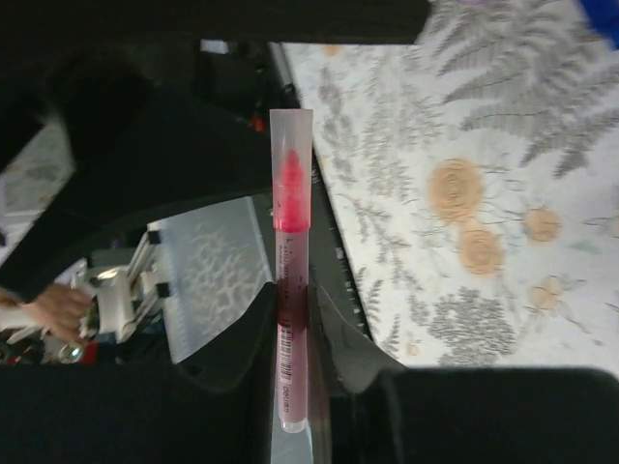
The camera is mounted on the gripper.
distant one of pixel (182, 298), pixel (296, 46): Pixel (182, 298).
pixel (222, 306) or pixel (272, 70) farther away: Pixel (222, 306).
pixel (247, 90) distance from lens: 41.6 cm.
